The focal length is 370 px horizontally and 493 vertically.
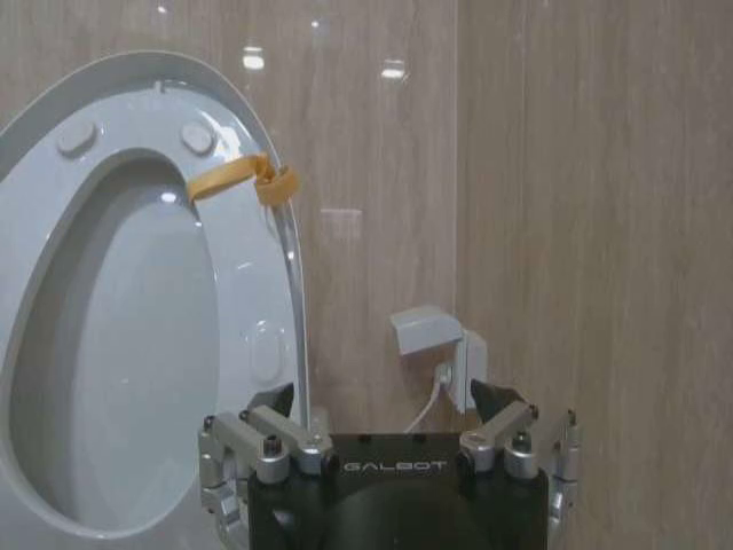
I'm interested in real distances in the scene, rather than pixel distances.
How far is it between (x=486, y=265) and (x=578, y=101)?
0.291 metres

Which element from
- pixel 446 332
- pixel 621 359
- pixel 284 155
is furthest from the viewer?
pixel 284 155

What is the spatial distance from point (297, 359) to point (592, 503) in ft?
1.170

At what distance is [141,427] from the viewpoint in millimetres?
411

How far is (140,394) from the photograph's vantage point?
16.36 inches

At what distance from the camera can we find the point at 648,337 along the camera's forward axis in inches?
13.59

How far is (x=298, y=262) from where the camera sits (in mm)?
398

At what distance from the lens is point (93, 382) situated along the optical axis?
0.410 metres

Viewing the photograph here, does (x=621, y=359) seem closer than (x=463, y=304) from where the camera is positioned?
Yes

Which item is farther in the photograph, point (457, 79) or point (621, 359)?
point (457, 79)

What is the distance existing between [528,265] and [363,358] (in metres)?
0.325

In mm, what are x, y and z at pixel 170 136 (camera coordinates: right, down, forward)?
(-230, -122, 419)

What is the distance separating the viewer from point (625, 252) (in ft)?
1.218

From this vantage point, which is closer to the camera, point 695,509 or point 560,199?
point 695,509

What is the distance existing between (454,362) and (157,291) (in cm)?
46.8

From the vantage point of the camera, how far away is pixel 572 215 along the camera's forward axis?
0.453 meters

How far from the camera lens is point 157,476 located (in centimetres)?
40.4

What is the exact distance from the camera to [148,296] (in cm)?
42.7

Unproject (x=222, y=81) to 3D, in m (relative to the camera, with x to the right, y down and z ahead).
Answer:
(-0.184, -0.183, 0.456)

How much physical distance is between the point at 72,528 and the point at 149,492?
67 mm

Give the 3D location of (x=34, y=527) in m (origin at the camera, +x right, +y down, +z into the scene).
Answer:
(-0.315, 0.175, 0.342)

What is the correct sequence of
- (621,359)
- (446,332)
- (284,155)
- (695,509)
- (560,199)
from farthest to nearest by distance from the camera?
(284,155)
(446,332)
(560,199)
(621,359)
(695,509)

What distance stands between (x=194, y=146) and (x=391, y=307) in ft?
1.378
